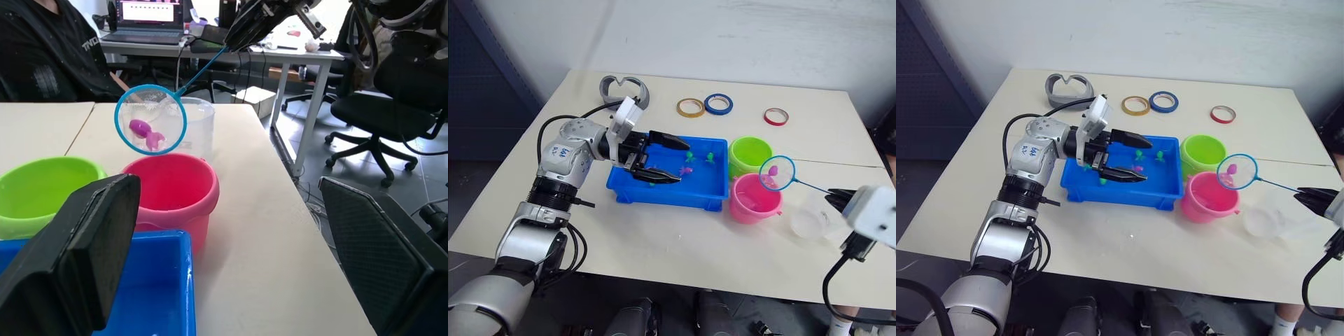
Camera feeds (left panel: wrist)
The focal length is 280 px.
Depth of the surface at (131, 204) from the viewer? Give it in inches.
Estimated at 3.4 in.
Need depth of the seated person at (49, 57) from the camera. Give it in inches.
35.7 in, roughly.
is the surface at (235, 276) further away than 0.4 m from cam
no
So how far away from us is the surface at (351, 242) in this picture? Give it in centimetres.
The camera is 7.8 cm from the surface at (351, 242).
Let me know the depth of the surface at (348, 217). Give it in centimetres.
The surface at (348, 217) sits about 8.0 cm away.
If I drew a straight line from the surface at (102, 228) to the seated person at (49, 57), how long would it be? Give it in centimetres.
They're about 107.6 cm apart.
